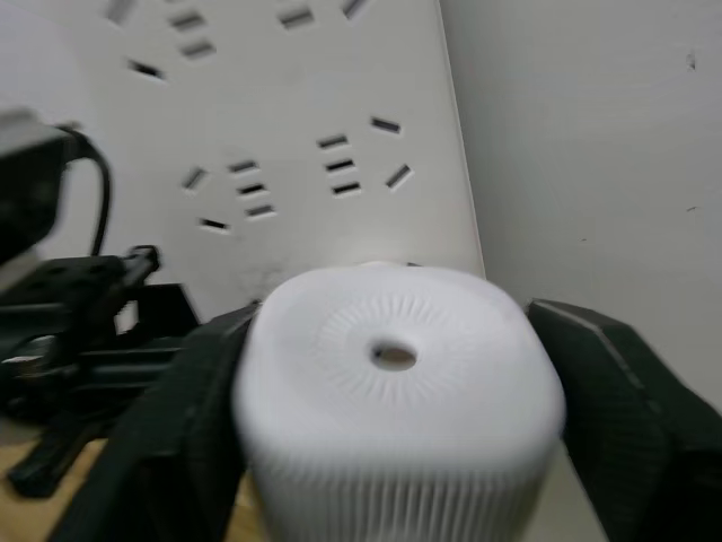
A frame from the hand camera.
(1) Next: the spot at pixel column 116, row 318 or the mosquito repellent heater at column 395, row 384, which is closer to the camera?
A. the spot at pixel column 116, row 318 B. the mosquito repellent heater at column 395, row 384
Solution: B. the mosquito repellent heater at column 395, row 384
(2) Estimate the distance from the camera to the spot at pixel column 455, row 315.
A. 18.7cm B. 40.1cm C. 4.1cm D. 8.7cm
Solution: D. 8.7cm
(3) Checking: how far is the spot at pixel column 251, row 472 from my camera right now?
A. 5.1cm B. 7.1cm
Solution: B. 7.1cm
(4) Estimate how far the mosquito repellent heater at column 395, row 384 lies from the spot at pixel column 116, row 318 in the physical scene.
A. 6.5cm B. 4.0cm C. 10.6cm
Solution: C. 10.6cm
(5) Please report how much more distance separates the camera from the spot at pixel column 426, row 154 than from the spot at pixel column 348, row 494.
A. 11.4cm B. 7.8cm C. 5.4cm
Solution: C. 5.4cm
